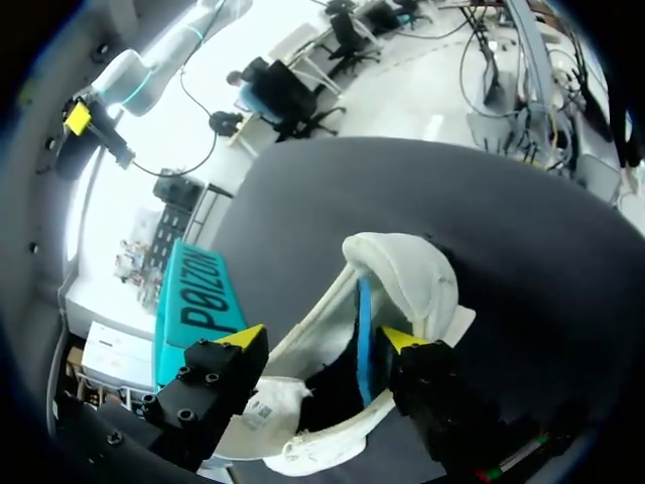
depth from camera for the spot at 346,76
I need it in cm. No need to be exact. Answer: ~240 centimetres
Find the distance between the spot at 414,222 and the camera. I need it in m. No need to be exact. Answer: ~0.20 metres
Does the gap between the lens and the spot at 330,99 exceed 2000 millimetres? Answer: yes
